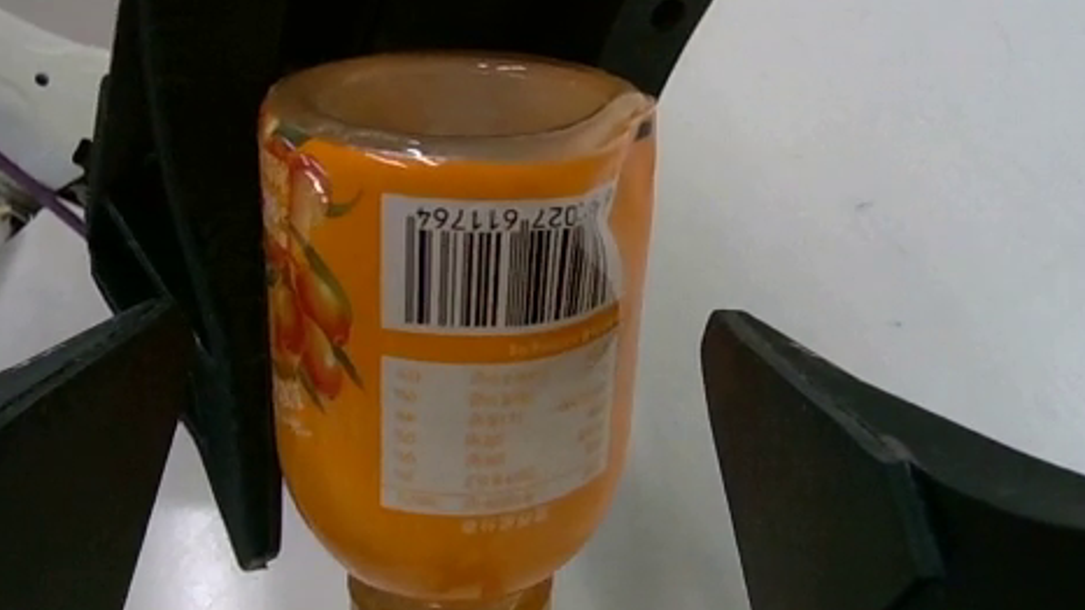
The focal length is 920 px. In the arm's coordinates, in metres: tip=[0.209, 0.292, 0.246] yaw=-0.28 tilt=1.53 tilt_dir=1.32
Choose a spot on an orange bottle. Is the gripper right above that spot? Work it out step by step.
Orange bottle: pixel (462, 401)
Going straight down, the gripper lands at: (444, 331)
Gap right in the picture ≈ 0.007 m
Gap up in the picture ≈ -0.016 m
Picture right, in the arm's axes = (cos(yaw), sin(yaw)) = (cos(-0.28), sin(-0.28)) = (0.961, -0.276)
Picture up, in the arm's axes = (-sin(yaw), cos(yaw)) = (0.276, 0.961)
Move = gap right * picture right + gap up * picture up = 0.007 * (0.961, -0.276) + (-0.016) * (0.276, 0.961) = (0.002, -0.017) m
Goal = tip + move = (0.209, 0.292) + (0.002, -0.017) = (0.211, 0.275) m
Distance to move = sqrt(0.002^2 + (-0.017)^2) = 0.017 m
Lined up (within 0.02 m)? 0.017 < 0.02, so yes
